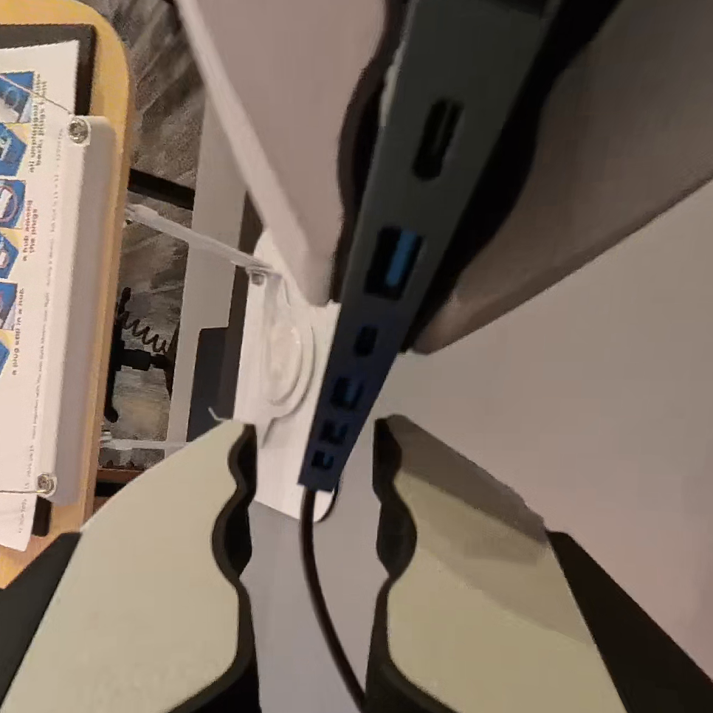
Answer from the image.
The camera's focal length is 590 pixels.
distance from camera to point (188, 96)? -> 2.990 metres.
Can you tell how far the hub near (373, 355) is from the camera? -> 0.091 metres.
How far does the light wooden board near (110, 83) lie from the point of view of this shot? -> 0.354 metres.
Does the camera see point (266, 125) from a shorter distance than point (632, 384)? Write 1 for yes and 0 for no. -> 1
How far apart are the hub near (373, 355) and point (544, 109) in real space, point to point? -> 0.038 metres.
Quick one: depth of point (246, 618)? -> 0.072 metres.
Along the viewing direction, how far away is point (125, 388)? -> 3.275 metres.
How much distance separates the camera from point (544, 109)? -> 0.066 metres.
